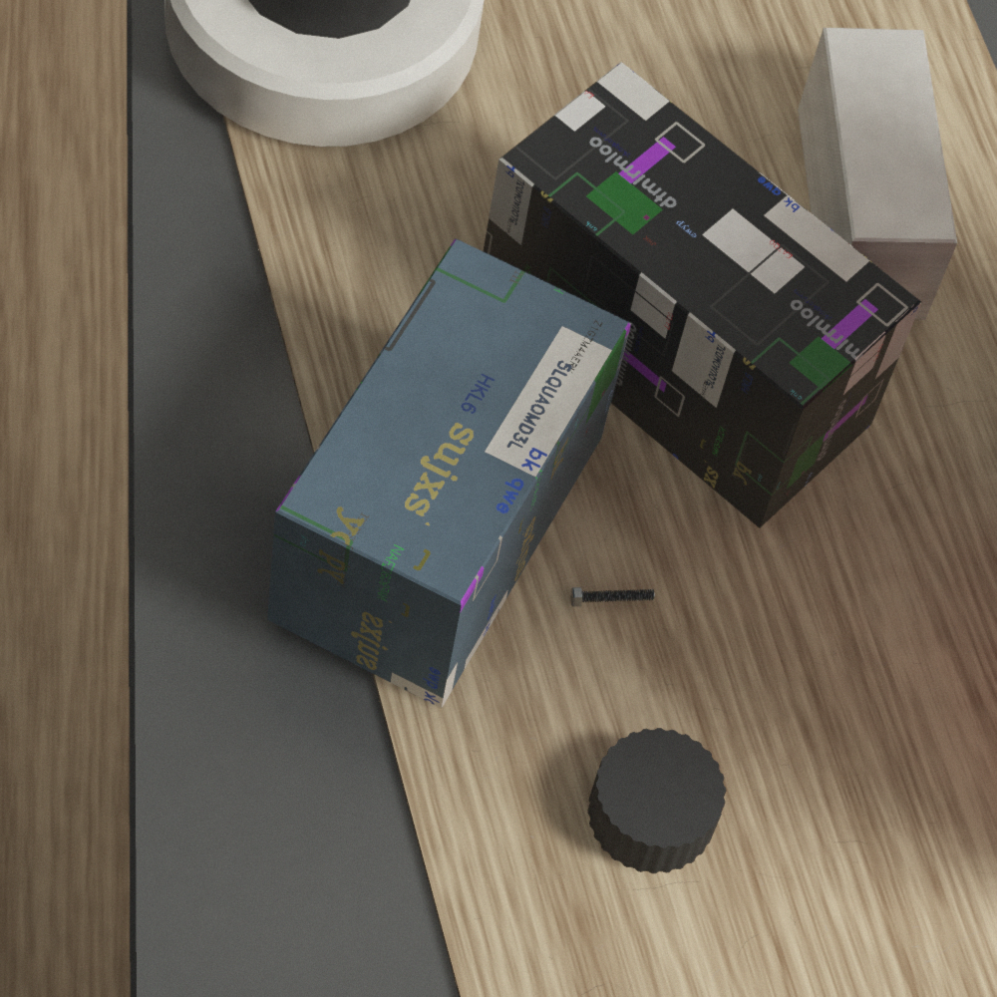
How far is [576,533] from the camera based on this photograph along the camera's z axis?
0.97 metres

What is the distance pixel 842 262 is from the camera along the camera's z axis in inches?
36.93

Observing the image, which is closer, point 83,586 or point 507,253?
point 507,253

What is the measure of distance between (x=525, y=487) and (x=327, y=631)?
3.36 inches

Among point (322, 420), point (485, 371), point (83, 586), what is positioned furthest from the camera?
point (83, 586)

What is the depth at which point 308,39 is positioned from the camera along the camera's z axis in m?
1.02

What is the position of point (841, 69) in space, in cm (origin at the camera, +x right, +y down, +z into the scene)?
(12.1, -15.1, 101.6)

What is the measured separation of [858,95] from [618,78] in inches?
3.79

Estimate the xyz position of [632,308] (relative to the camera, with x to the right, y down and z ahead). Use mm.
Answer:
(44, -62, 944)

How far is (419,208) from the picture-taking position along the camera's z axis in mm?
1027

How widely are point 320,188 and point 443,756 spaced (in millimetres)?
225

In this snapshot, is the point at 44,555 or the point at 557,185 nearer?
the point at 557,185

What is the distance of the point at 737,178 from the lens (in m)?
0.95

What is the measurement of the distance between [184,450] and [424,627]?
0.13 metres

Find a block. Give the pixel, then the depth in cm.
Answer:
[879,154], 99.8 cm

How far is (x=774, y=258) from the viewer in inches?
36.85

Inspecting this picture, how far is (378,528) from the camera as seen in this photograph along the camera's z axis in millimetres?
877

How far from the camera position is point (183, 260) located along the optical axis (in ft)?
3.31

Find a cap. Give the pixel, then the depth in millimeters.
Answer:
(656, 801), 897 millimeters
